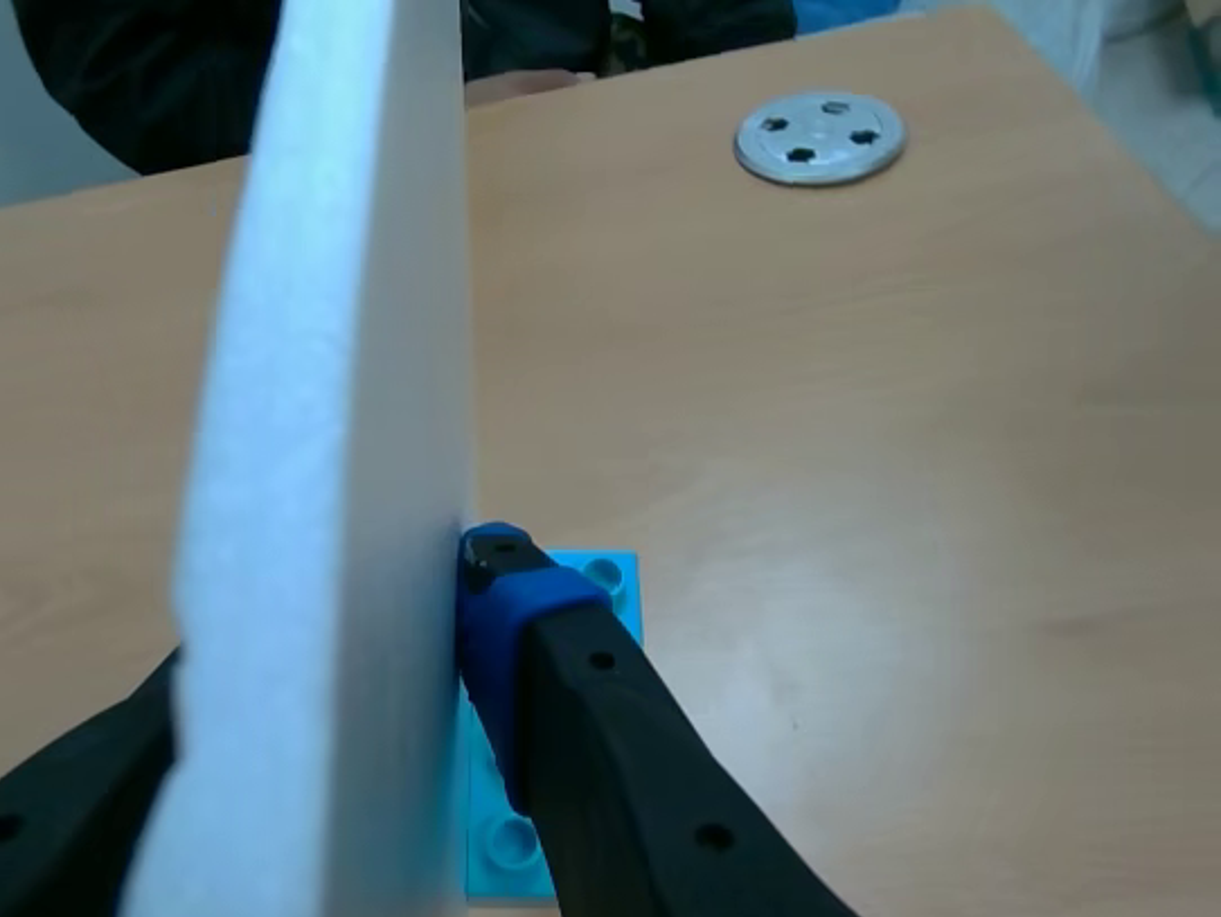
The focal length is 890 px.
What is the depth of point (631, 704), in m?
0.083
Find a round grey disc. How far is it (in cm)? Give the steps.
Position in the image: (823, 136)
Endpoints: (735, 138), (904, 138)
Span in the image = 904 - 735 = 169 px
Physical span: about 7.6 cm
Distance = focal length * physical span / span in the image = 890 * 7.6 / 169 = 40.0 cm
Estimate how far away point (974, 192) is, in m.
0.379
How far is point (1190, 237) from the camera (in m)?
0.344
